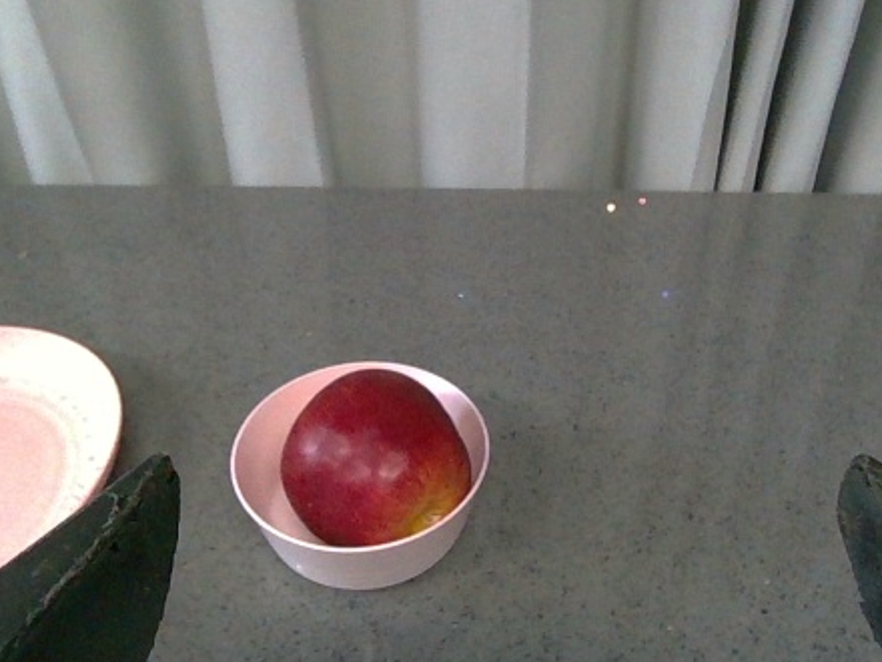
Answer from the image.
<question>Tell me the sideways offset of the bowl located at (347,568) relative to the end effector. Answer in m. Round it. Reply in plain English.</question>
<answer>In the left-right direction, the bowl located at (347,568) is displaced from the claw by 0.05 m to the left.</answer>
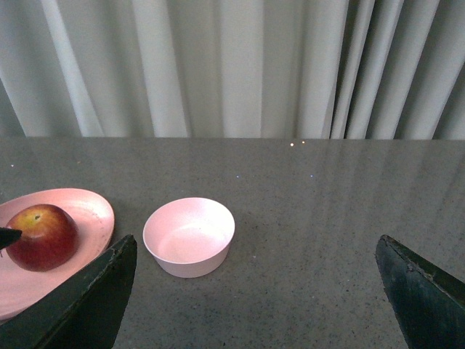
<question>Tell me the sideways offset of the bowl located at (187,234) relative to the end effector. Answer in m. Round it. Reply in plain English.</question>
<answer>In the left-right direction, the bowl located at (187,234) is displaced from the claw by 0.08 m to the left.</answer>
